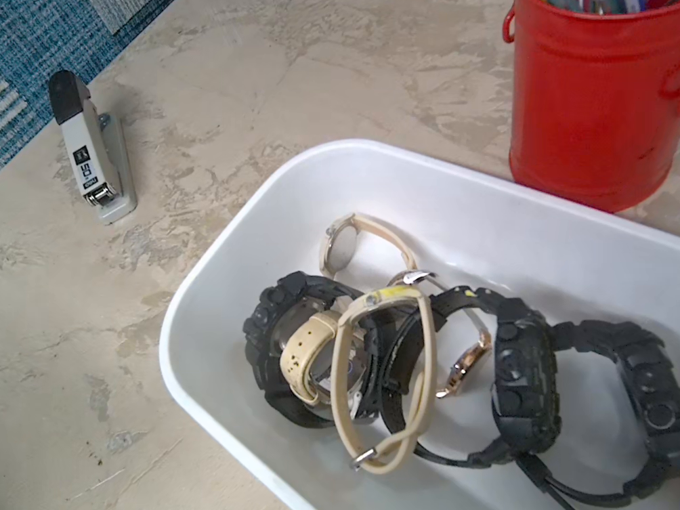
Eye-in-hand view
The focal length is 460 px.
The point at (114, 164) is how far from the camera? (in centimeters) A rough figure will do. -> Roughly 44 centimeters.
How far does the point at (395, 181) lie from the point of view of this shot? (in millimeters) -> Close to 270 millimeters.
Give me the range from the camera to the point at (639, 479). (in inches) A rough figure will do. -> Roughly 7 inches.
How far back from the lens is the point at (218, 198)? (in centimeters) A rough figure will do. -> I'd say 38 centimeters.
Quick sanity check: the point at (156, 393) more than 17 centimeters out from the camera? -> yes
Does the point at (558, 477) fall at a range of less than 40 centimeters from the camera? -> yes
